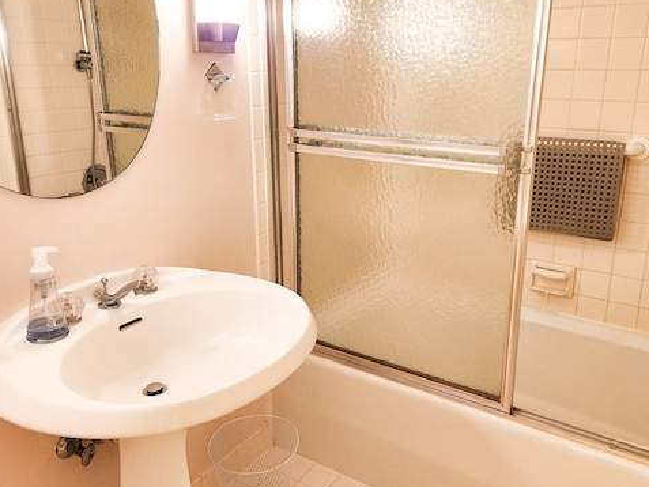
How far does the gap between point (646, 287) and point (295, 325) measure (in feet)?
5.00

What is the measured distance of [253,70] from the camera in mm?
1607

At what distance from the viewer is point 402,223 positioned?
152cm

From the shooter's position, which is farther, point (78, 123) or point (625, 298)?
point (625, 298)

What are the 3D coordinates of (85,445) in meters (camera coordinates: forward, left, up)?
(1.30, 0.54, -0.46)

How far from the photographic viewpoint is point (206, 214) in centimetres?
158

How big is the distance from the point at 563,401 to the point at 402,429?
2.63ft

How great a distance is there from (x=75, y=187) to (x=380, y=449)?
116cm

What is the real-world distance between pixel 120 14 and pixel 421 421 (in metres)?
1.32

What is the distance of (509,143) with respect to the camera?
127 cm

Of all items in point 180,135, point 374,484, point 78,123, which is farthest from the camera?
point 374,484

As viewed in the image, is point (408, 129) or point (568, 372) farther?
point (568, 372)

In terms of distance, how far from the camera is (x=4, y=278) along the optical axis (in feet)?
3.73

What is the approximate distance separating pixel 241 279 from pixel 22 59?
671 millimetres

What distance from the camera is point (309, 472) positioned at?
6.18ft

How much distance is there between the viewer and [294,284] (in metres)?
1.83

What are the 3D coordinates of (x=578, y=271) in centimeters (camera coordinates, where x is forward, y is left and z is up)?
(218, -102, -11)

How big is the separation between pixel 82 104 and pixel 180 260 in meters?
0.49

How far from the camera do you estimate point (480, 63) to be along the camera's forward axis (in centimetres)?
127

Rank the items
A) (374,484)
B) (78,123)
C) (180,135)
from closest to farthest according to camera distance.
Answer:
(78,123), (180,135), (374,484)

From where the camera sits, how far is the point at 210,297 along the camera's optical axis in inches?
53.8

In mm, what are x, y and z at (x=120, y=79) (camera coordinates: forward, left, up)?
(1287, 472, 381)

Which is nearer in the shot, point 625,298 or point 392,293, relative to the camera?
point 392,293
